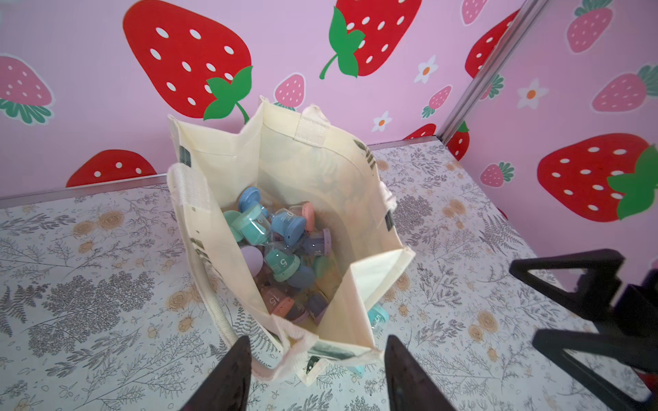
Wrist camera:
nearer of the point at x=407, y=129 and the point at x=261, y=257: point at x=261, y=257
nearer of the point at x=496, y=233 and the point at x=351, y=210: point at x=351, y=210
nearer of the point at x=96, y=395 and the point at x=458, y=290: point at x=96, y=395
distance from camera to the point at x=159, y=277 (cm): 39.0
